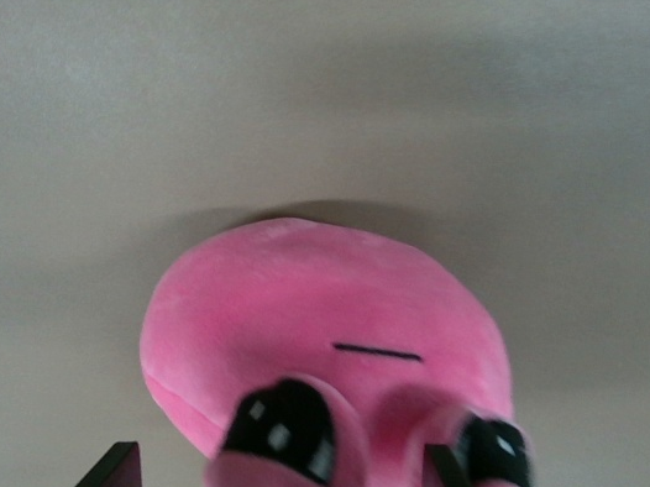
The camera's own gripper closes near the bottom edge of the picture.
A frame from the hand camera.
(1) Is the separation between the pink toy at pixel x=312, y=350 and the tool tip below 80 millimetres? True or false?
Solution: true
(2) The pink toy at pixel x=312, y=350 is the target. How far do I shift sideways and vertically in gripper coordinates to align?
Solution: right 10 millimetres, then up 38 millimetres
